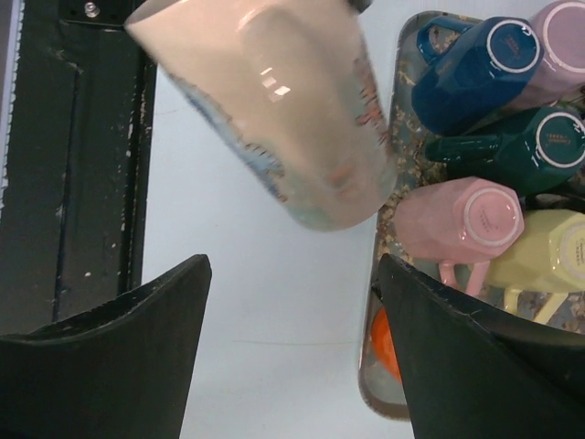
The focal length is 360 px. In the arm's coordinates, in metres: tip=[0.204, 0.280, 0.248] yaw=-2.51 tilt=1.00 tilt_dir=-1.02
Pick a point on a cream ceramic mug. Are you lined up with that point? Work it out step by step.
Cream ceramic mug: pixel (275, 72)
Going straight down, the gripper lands at: (268, 261)
Gap right in the picture ≈ -0.010 m
Gap up in the picture ≈ 0.071 m
Picture right, in the arm's axes = (cos(yaw), sin(yaw)) = (cos(-2.51), sin(-2.51)) = (-0.807, -0.590)
Picture up, in the arm's axes = (-sin(yaw), cos(yaw)) = (0.590, -0.807)
Move = gap right · picture right + gap up · picture up = -0.010 · (-0.807, -0.590) + 0.071 · (0.590, -0.807) = (0.050, -0.051) m
New position = tip + move = (0.204, 0.280) + (0.050, -0.051) = (0.254, 0.229) m
Length of the move = √(0.050² + (-0.051)²) = 0.071 m
Lined up (within 0.02 m)? 0.071 ≥ 0.02, so no
